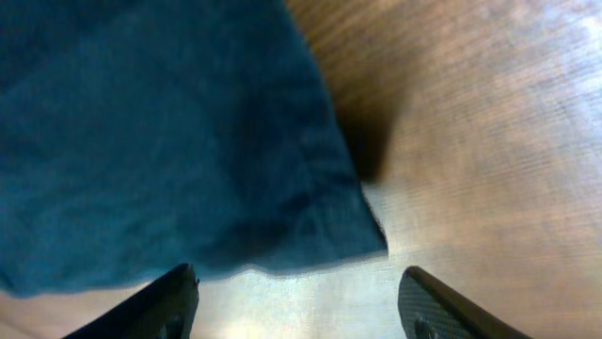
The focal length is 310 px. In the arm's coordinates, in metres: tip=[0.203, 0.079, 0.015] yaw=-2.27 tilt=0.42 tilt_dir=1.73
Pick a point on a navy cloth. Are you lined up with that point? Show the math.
Navy cloth: at (176, 163)
Where the gripper would land: (315, 225)
Gap right in the picture ≈ -0.052 m
Gap up in the picture ≈ 0.017 m
Picture right, in the arm's axes = (cos(yaw), sin(yaw)) = (cos(-2.27), sin(-2.27)) = (-0.644, -0.765)
Picture up, in the arm's axes = (-sin(yaw), cos(yaw)) = (0.765, -0.644)
Move = gap right × picture right + gap up × picture up = -0.052 × (-0.644, -0.765) + 0.017 × (0.765, -0.644) = (0.046, 0.029) m
Goal = tip + move = (0.203, 0.079) + (0.046, 0.029) = (0.249, 0.108) m
Distance to move = √(0.046² + 0.029²) = 0.054 m
Lined up (within 0.02 m)? 0.054 ≥ 0.02, so no
